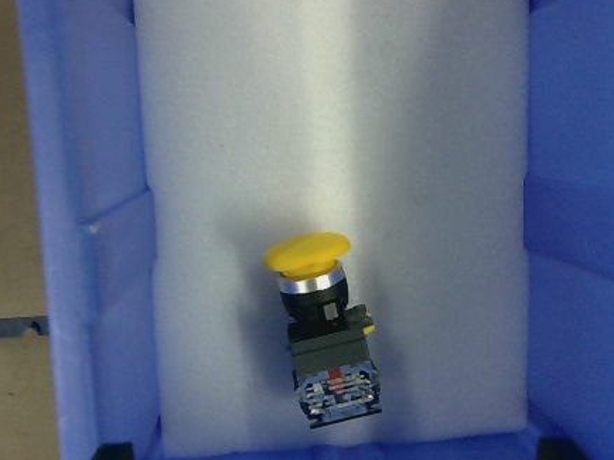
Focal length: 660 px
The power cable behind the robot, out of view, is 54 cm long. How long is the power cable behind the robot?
The power cable is 54 cm long.
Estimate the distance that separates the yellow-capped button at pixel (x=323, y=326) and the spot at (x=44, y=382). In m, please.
0.16 m
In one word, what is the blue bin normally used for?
Storage
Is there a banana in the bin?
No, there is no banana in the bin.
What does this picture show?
A yellow mushroom-head push button switch with a black body lies on white padding inside a blue plastic bin.
